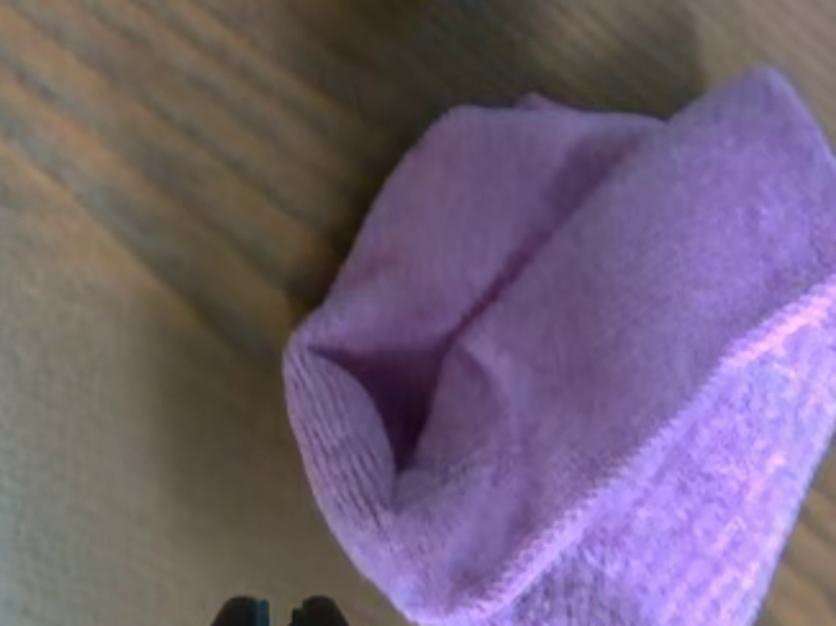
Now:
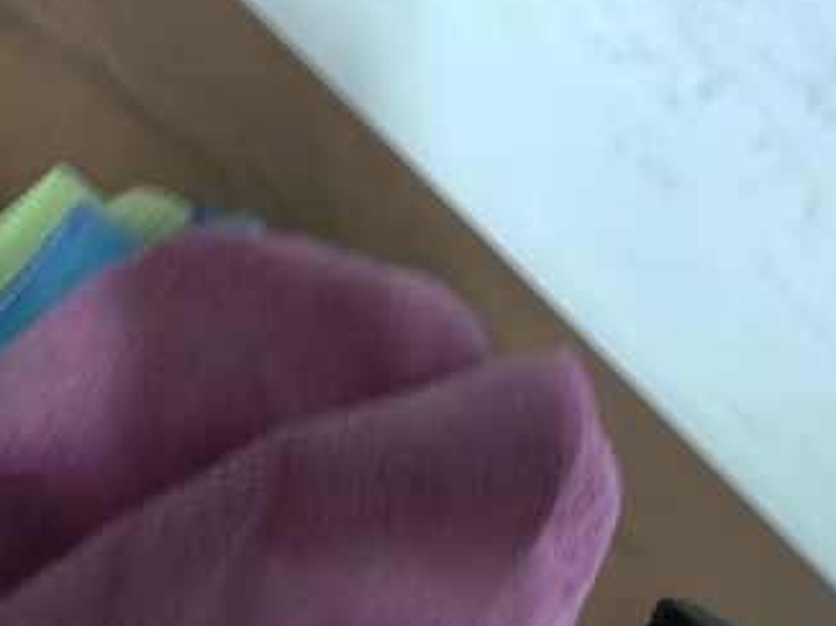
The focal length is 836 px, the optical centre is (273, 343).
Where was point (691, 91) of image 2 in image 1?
out of view
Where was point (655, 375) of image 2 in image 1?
out of view
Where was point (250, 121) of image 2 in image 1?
out of view
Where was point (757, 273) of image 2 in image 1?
out of view
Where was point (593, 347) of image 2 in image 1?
out of view
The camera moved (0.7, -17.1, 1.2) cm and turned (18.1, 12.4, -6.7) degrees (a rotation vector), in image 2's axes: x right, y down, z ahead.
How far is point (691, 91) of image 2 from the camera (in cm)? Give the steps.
Same point in image 1: out of view, so can't triangulate
Depth by eye ≈ 29.3 cm
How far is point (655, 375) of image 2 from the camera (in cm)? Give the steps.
Same point in image 1: out of view, so can't triangulate
Depth by eye ≈ 37.5 cm
